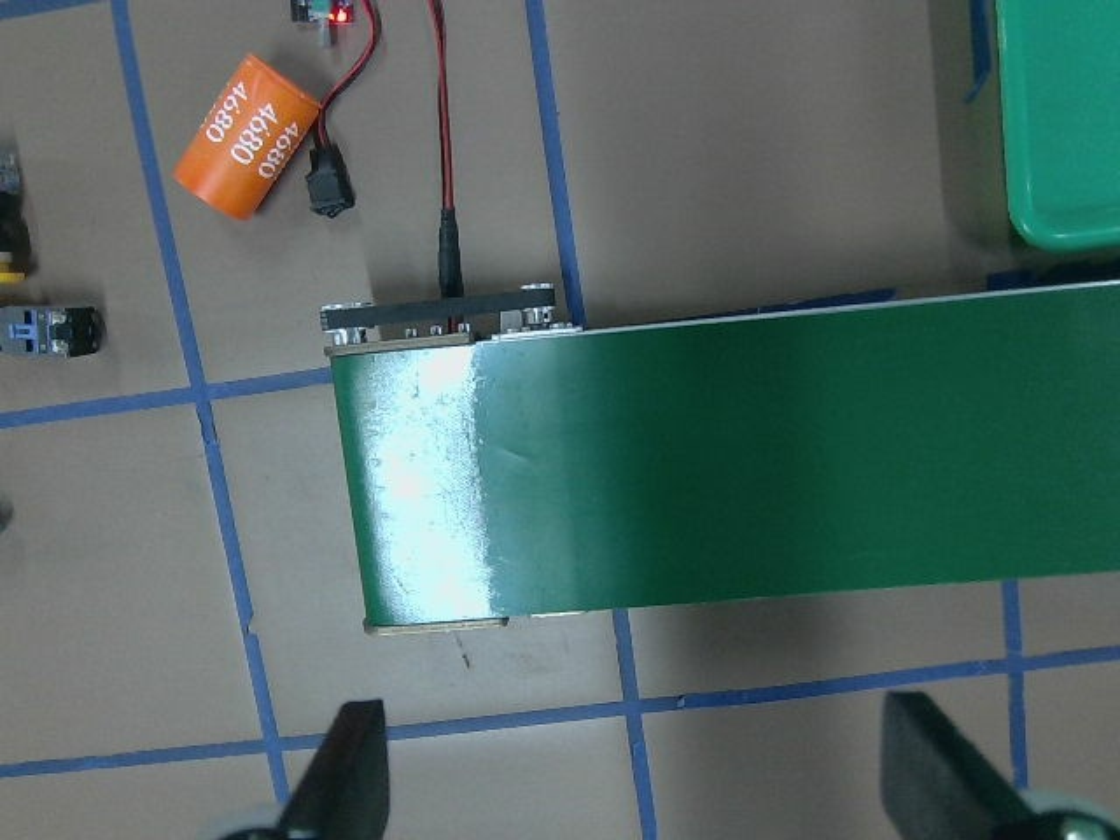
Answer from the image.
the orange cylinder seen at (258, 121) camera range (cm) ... 43.7
